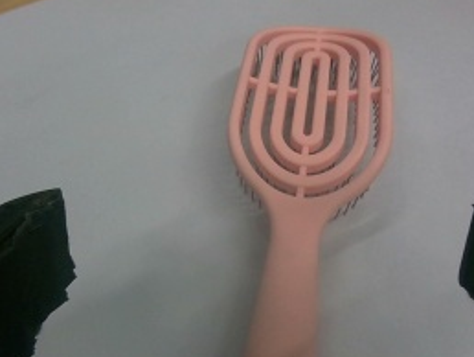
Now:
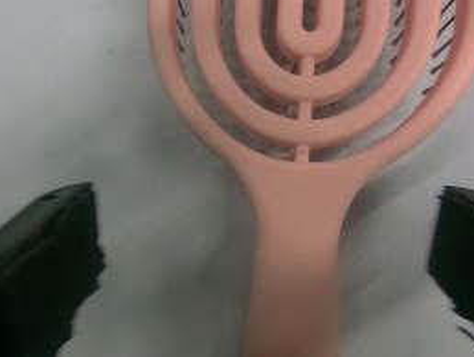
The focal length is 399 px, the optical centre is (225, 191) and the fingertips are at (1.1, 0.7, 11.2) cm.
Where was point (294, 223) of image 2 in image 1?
[293, 229]
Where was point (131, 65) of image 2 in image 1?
[203, 160]
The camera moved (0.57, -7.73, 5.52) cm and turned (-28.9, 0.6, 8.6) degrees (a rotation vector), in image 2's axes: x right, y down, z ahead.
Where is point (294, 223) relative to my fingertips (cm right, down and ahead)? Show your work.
Match in image 1: (293, 229)
Lens distortion: small
With the camera's turn undone = (293, 229) rotated by (28.9, -0.6, -8.6) degrees = (284, 7)
Disparity in y = 7 - 223 = -216 px
Pixels from centre = 7 - 191 = -184 px
Depth = (focal length × move down - pixels from centre × move ahead) / disparity = (399 × (-7.73) - (-184) × 5.52) / (-216) = (-3084.27 - (-1015.68)) / (-216) = -2068.59 / (-216) = 9.6 cm
Right of the camera = (x - centre x) × depth / focal length = (294 - 225) × 9.6 / 399 = 1.7 cm
Down from the camera = (y - centre y) × depth / focal length = (223 - 191) × 9.6 / 399 = 0.8 cm
Offset = (right, down, depth) - fingertips = (1.7, 0.8, 9.6) - (1.1, 0.7, 11.2) = (0.6, 0.1, -1.6) cm
Between the fingers? yes
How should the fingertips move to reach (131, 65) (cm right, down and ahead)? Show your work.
Match in image 1: (203, 160)
Lens distortion: small
With the camera's turn undone = (203, 160) rotated by (28.9, -0.6, -8.6) degrees = (172, -66)
Disparity in y = -66 - 65 = -131 px
Pixels from centre = -66 - 191 = -257 px
Depth = (focal length × move down - pixels from centre × move ahead) / disparity = (399 × (-7.73) - (-257) × 5.52) / (-131) = (-3084.27 - (-1418.64)) / (-131) = -1665.63 / (-131) = 12.7 cm
Right of the camera = (x - centre x) × depth / focal length = (131 - 225) × 12.7 / 399 = -3.0 cm
Down from the camera = (y - centre y) × depth / focal length = (65 - 191) × 12.7 / 399 = -4.0 cm
Offset = (right, down, depth) - fingertips = (-3.0, -4.0, 12.7) - (1.1, 0.7, 11.2) = (-4.1, -4.7, 1.5) cm
Between the fingers? no
